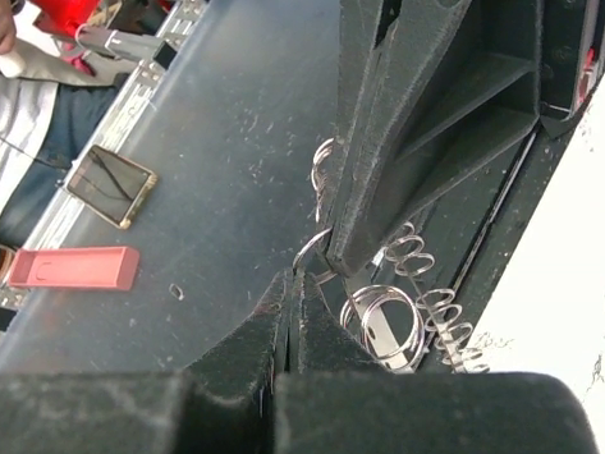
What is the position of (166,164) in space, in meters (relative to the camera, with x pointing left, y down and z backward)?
(0.166, -0.077, -0.621)

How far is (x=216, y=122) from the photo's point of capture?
0.602m

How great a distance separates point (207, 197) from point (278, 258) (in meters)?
0.133

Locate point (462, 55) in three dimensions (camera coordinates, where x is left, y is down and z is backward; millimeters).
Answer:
(-44, -47, -136)

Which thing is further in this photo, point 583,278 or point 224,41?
point 224,41

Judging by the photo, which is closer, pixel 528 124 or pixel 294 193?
pixel 528 124

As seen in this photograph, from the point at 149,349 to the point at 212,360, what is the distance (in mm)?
466

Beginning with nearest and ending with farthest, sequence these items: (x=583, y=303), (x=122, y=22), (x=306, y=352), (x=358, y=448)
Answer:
1. (x=358, y=448)
2. (x=306, y=352)
3. (x=583, y=303)
4. (x=122, y=22)

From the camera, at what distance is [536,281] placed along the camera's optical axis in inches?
13.57

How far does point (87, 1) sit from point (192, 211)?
52.2 centimetres

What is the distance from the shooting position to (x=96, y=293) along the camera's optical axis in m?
0.599

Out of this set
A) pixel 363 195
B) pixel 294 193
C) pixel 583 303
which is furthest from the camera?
pixel 294 193

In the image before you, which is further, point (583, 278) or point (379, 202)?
point (583, 278)

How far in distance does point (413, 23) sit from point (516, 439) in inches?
4.14

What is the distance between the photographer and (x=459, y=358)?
350mm

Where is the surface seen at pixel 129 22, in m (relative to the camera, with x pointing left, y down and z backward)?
(0.275, -0.326, -0.796)

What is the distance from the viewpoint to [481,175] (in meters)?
0.397

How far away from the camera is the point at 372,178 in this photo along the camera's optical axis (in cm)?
13.1

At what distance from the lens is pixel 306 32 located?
1.889ft

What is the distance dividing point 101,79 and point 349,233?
915 millimetres

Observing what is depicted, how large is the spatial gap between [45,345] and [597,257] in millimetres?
596

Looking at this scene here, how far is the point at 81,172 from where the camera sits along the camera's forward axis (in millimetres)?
701

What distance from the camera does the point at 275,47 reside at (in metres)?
0.594
